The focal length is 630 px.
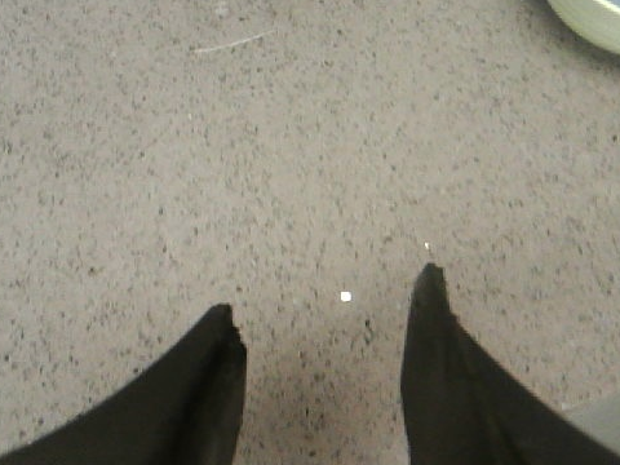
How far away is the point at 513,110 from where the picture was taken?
0.31 m

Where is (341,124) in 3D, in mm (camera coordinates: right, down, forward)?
(16, -54, 314)

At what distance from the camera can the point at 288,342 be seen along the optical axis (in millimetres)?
278

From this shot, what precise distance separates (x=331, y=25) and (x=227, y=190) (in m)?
0.11

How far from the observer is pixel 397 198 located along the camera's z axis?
0.30 metres

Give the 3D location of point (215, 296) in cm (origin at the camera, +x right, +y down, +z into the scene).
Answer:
(-4.2, 2.9, 28.7)

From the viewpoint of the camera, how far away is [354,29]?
1.090 ft

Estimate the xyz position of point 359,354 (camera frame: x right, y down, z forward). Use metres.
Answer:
(0.022, 0.053, 0.275)

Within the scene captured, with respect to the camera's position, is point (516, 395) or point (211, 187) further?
point (211, 187)

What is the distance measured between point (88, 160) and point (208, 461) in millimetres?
247

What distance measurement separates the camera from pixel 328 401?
0.27m

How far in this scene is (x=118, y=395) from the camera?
87mm

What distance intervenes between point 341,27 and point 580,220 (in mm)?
156

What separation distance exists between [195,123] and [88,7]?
0.10m

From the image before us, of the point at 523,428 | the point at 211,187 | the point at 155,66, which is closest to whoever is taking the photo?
the point at 523,428

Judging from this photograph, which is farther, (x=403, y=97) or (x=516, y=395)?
(x=403, y=97)

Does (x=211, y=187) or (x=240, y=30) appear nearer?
(x=211, y=187)

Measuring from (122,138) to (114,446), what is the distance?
26.2 cm

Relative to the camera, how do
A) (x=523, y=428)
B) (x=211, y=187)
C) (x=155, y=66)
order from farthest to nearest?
(x=155, y=66), (x=211, y=187), (x=523, y=428)

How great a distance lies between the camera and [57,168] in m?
0.31

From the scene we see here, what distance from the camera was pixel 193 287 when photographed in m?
0.29

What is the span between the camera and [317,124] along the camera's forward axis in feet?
1.03

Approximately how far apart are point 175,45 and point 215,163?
73 mm
